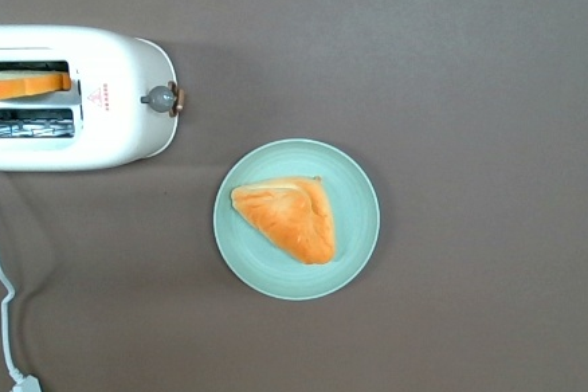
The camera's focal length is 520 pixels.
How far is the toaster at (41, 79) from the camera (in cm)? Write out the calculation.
Actual span: about 12.7 cm
Opposite edges: (41, 26), (41, 169)
Span in the image = 169 - 26 = 143 px
Distance from the camera = focal length * actual span / span in the image = 520 * 12.7 / 143 = 46.2 cm
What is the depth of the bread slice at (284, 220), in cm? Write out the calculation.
Actual span: about 9.4 cm
Opposite edges: (276, 178), (292, 256)
Span in the image = sqrt((292 - 276)^2 + (256 - 178)^2) = 80 px
Distance from the camera = focal length * actual span / span in the image = 520 * 9.4 / 80 = 61.1 cm
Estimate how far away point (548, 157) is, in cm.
61.2
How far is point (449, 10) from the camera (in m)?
0.58
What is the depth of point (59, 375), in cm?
71.2
